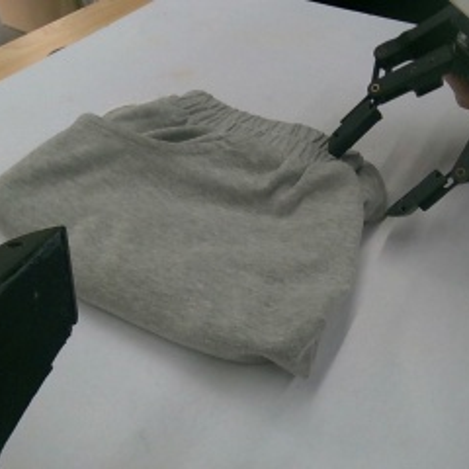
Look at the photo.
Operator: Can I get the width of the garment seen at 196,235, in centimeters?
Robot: Roughly 20.4cm
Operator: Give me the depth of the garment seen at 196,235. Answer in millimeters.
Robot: Roughly 251mm
